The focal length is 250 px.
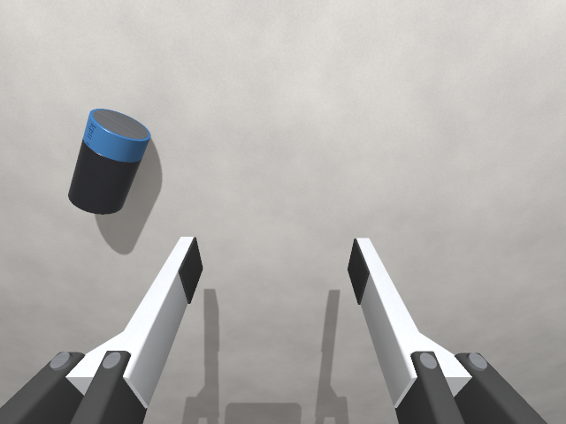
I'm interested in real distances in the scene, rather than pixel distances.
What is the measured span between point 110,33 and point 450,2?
0.505 feet

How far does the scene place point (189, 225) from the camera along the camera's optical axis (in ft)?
0.55

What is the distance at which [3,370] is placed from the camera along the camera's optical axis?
256 millimetres

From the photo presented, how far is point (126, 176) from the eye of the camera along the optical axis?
5.07 inches

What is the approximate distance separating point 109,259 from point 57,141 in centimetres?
8.6

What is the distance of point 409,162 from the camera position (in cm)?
14.6

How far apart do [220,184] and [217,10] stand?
85mm

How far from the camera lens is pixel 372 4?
10.9cm

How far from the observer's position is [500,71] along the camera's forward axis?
12.2cm

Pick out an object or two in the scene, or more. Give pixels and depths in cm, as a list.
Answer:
- battery [107,162]: 11.8 cm

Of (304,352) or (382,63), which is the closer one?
(382,63)

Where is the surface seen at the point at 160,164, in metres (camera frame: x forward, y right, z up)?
(0.145, -0.072, 0.028)

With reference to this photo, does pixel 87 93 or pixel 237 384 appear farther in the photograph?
pixel 237 384

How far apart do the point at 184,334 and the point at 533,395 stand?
412 millimetres

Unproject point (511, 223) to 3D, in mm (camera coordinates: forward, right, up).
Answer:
(168, 157, -8)

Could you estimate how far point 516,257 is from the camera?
0.605 ft

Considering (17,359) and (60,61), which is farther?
(17,359)

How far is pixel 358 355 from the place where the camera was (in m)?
0.25
